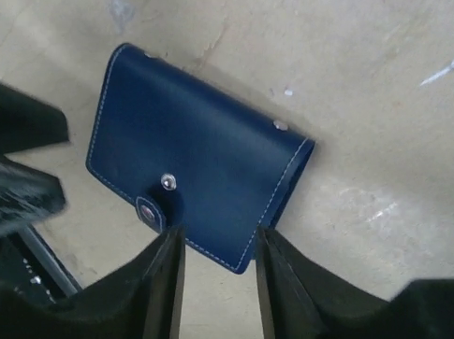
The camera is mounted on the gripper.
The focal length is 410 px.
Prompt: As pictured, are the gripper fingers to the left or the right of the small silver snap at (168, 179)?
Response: right

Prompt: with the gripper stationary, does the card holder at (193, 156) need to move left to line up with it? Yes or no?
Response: no

